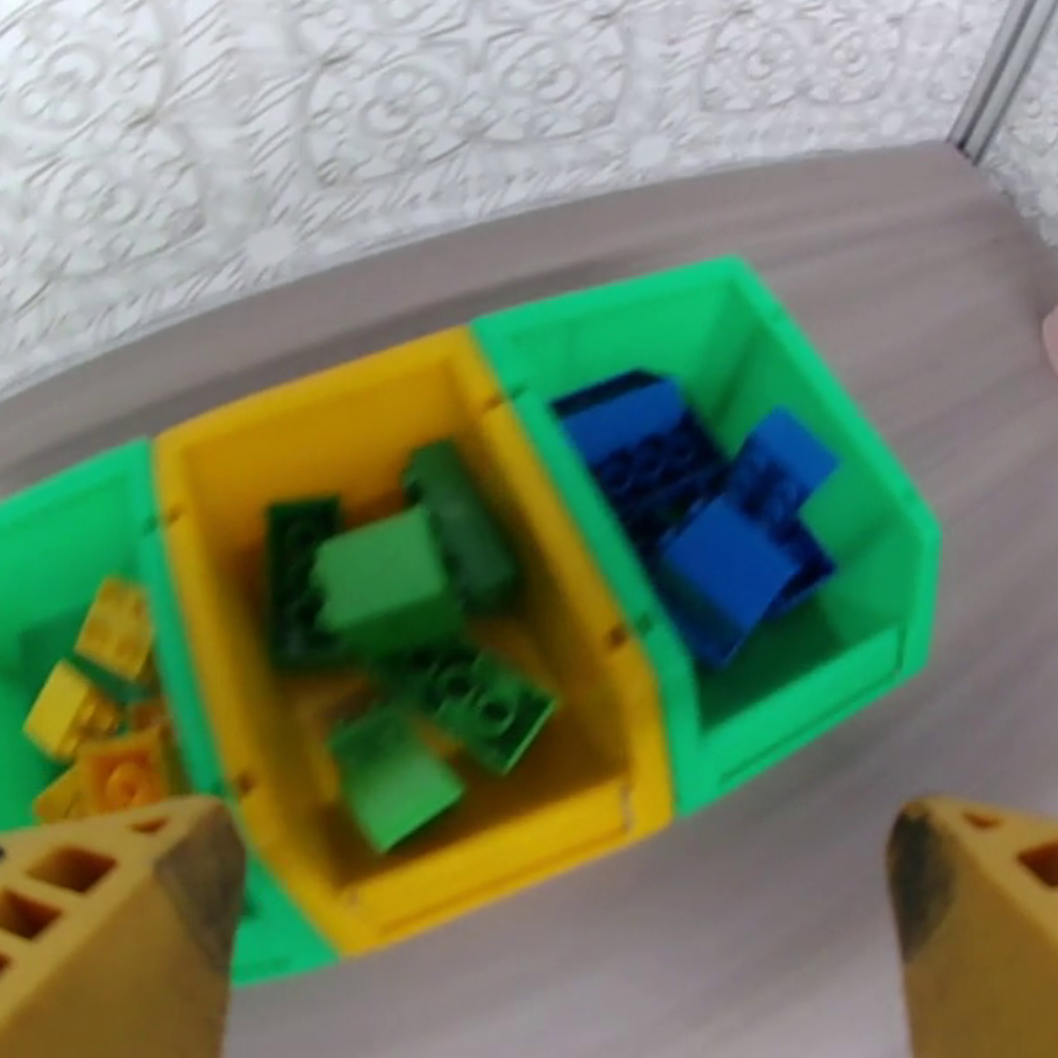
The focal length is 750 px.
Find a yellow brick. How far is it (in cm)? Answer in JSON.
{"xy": [68, 713], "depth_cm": 22.0}
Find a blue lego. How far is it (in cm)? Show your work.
Location: (721, 571)
Opposite edges: (666, 541), (761, 618)
Size in pixels = sqrt((761 - 666)^2 + (618 - 541)^2) = 122 px
Actual size: about 4.2 cm
Depth = focal length * actual size / size in pixels = 750 * 4.2 / 122 = 25.8 cm
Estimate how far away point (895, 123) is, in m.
0.51
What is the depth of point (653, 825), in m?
0.23
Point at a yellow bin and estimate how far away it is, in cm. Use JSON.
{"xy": [335, 432], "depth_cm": 25.9}
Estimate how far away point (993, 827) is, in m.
0.07
